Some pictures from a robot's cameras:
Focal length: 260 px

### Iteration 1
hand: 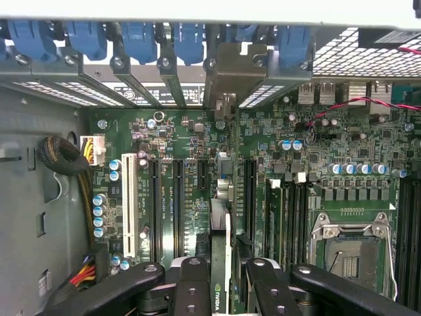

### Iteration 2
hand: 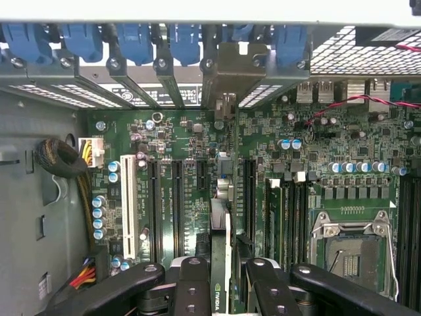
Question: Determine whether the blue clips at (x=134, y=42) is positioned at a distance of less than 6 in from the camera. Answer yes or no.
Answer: yes

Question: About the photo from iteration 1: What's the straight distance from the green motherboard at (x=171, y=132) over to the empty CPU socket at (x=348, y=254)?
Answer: That's roughly 7.6 in.

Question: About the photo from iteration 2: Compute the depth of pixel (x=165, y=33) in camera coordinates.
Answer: Its depth is about 4.2 in.

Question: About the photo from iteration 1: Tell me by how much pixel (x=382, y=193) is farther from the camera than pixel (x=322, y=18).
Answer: 6.3 in, approximately.

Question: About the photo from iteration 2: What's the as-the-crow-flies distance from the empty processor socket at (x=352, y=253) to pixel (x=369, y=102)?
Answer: Just about 5.3 in.

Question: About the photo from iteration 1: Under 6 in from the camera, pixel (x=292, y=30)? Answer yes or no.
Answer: yes

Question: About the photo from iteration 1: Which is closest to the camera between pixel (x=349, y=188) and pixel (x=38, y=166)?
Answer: I'd say pixel (x=38, y=166).

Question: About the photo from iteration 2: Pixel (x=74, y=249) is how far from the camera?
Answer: 8.0 in from the camera.

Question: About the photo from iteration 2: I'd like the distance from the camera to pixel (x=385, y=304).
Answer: Looks like 3.1 in.

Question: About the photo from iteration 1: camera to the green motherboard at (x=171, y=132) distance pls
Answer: The camera is 8.7 in from the green motherboard at (x=171, y=132).

